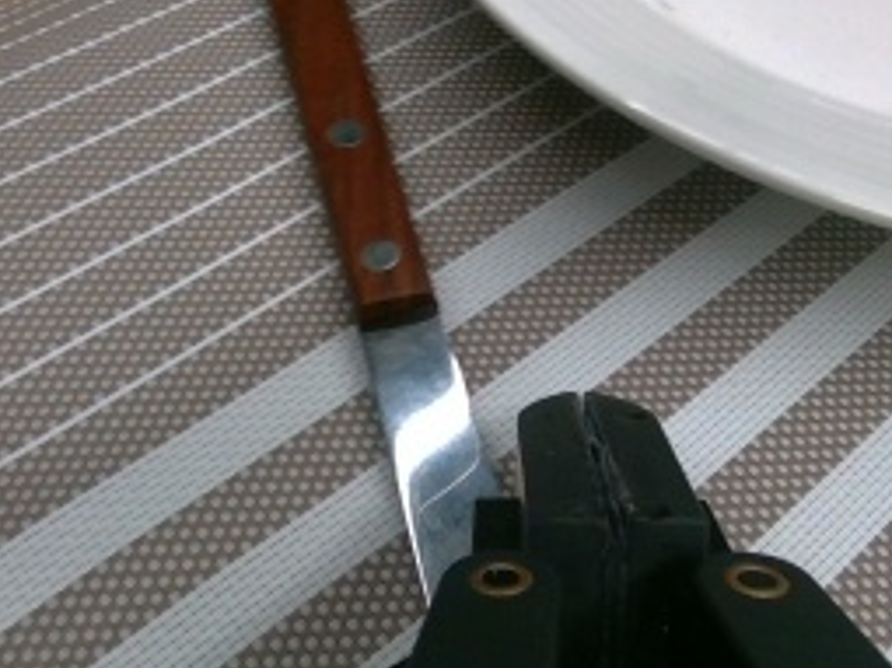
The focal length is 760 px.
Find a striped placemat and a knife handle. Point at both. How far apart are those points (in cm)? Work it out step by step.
Striped placemat: pixel (89, 522), depth ≈ 10.9 cm
Knife handle: pixel (376, 243), depth ≈ 12.5 cm
Difference in the image plane ≈ 5.9 cm
Depth difference = 12.5 − 10.9 = 1.6 cm
Straight-line distance = √(difference in the image plane² + depth difference²) = √(5.9² + 1.6²) = 6.1 cm
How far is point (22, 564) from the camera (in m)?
0.107
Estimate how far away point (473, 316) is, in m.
0.127
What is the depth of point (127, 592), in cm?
10.5
